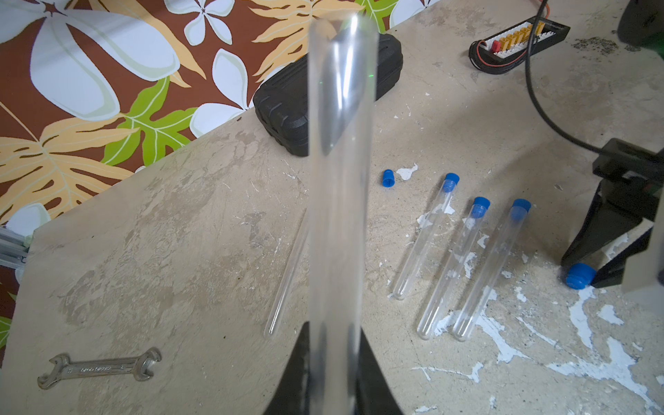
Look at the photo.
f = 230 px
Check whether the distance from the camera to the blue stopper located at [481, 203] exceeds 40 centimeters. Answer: no
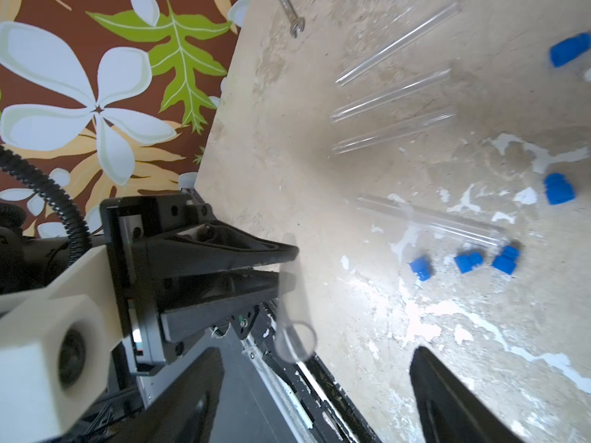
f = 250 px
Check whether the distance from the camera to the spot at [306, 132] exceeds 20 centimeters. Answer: yes
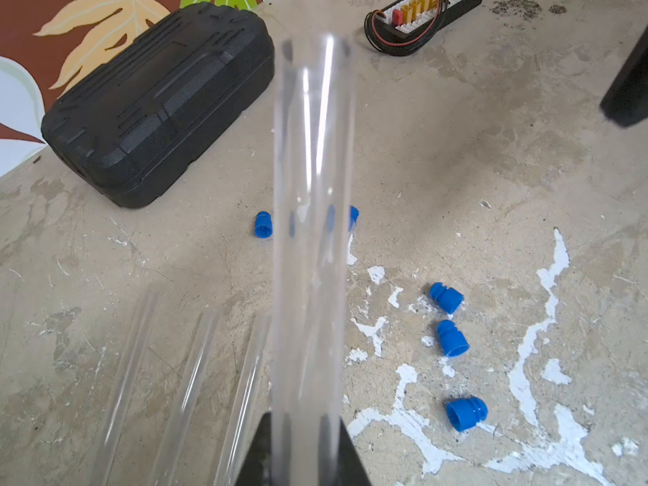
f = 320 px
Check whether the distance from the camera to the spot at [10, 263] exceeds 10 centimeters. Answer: yes
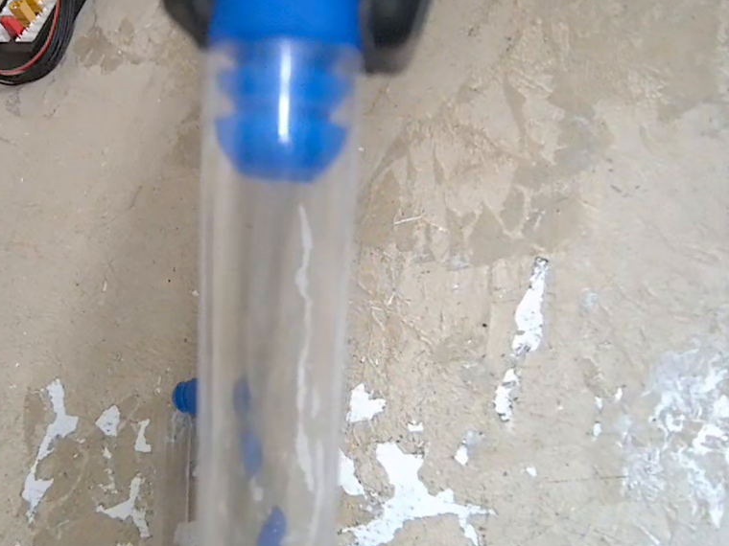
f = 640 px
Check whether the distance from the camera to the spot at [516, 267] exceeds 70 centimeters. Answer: no
